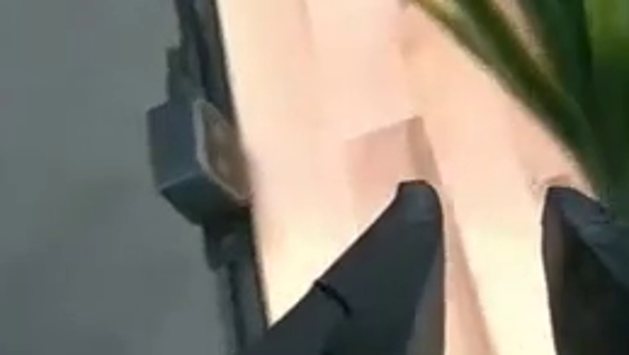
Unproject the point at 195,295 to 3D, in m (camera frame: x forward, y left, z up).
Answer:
(1.299, 0.178, -0.179)

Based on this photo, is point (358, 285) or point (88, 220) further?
point (88, 220)

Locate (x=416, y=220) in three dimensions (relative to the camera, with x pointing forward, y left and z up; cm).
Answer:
(9.2, -1.2, -0.5)

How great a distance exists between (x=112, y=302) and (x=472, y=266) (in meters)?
1.059

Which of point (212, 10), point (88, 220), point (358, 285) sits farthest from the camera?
point (88, 220)

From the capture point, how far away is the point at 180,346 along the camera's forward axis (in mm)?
1273

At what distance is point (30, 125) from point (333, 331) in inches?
61.73

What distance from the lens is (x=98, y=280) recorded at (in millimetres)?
1358

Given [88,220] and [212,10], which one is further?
[88,220]

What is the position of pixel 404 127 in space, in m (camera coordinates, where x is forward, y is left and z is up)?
(0.399, -0.047, 0.026)

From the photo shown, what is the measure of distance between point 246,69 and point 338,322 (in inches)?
15.12

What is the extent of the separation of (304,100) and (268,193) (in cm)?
5.4

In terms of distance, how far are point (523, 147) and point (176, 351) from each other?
38.77 inches

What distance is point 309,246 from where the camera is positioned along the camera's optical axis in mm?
388

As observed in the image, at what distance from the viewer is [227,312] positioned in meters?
0.382

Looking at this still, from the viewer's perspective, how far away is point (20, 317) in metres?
1.371

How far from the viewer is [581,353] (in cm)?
8.6

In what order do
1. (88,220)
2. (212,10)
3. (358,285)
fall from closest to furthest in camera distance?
1. (358,285)
2. (212,10)
3. (88,220)

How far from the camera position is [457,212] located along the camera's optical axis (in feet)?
1.218

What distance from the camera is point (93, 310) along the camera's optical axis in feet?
4.397

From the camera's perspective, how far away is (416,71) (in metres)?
0.412

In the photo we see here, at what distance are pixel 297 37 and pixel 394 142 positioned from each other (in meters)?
0.092
